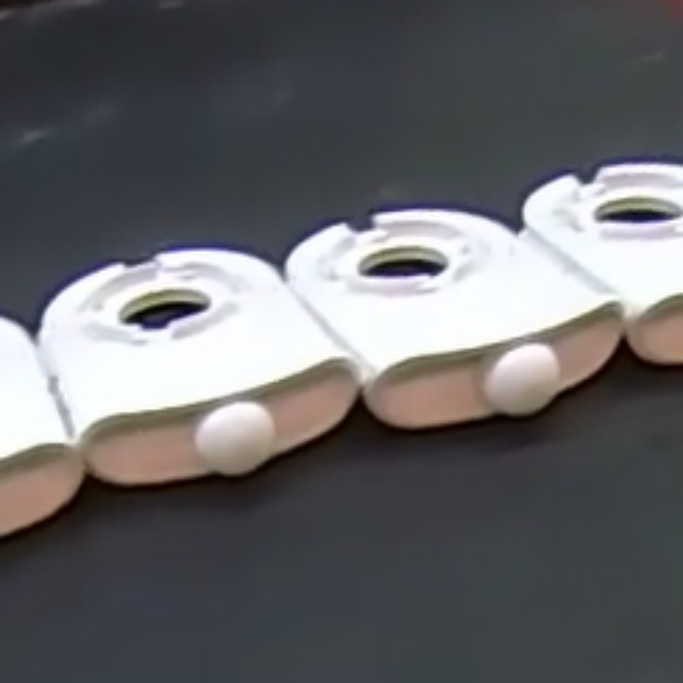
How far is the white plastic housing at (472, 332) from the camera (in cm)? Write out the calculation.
Opposite edges: (304, 303), (618, 303)
Actual size ≈ 7.0 cm
Apparent size = 618 - 304 = 314 px
Focal length ≈ 1600 px
Depth = focal length × actual size / apparent size = 1600 × 7.0 / 314 = 35.7 cm
